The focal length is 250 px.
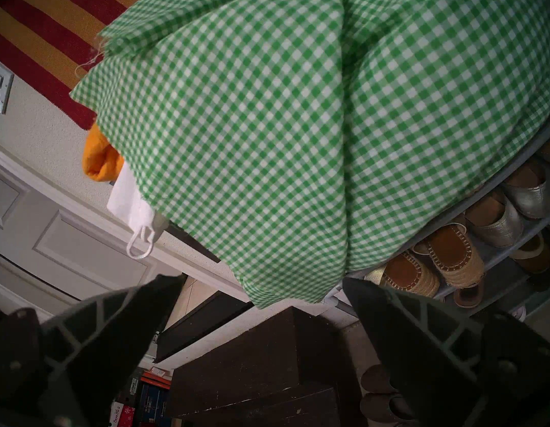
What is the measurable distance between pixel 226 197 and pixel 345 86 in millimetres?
85

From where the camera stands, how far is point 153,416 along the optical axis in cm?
128.0

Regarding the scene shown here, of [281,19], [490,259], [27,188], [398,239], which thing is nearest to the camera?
[281,19]

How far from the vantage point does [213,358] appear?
1.086 metres

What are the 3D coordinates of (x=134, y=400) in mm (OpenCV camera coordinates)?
(-847, 1142, 1275)

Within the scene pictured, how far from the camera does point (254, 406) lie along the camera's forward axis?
88.0 centimetres

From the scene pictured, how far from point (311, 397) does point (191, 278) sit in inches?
35.48

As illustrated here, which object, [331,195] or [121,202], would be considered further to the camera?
[121,202]

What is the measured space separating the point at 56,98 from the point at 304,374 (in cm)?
97.4

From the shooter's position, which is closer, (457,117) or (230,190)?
(457,117)

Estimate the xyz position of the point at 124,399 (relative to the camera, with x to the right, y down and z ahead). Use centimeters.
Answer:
(-89.4, 111.3, 123.7)

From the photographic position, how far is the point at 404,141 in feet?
0.358

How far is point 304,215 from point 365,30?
0.095 metres

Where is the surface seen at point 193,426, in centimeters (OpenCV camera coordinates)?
(-42.9, 115.3, 115.3)

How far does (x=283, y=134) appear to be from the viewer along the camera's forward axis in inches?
4.56

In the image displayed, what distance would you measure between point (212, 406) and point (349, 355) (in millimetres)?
607

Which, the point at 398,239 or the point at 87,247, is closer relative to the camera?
the point at 398,239

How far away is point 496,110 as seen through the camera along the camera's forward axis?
94 mm

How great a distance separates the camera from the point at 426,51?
0.297ft

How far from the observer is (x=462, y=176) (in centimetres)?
11.3

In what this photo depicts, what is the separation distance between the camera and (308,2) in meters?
0.089

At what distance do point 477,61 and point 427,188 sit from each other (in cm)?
6.1

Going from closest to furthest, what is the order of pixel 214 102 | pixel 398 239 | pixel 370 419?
pixel 214 102
pixel 398 239
pixel 370 419
